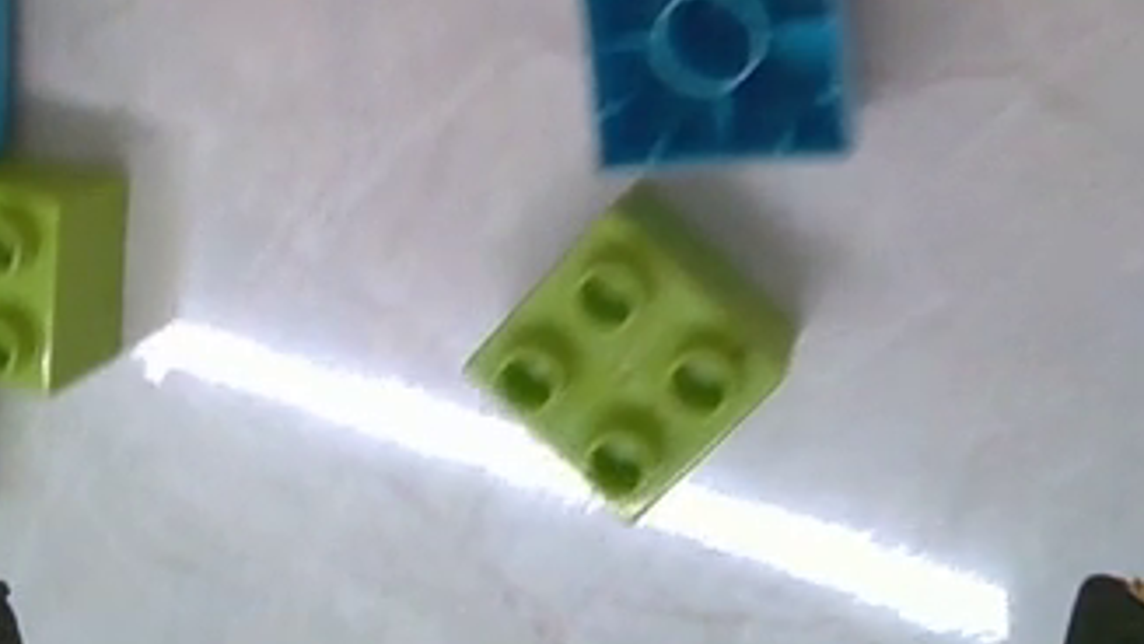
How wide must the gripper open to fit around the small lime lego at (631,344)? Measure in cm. approx. 3.1 centimetres
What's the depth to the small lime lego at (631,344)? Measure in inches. approx. 7.1 inches
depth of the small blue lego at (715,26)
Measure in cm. approx. 17.0 centimetres
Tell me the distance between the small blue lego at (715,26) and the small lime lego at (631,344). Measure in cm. approx. 4.3 centimetres
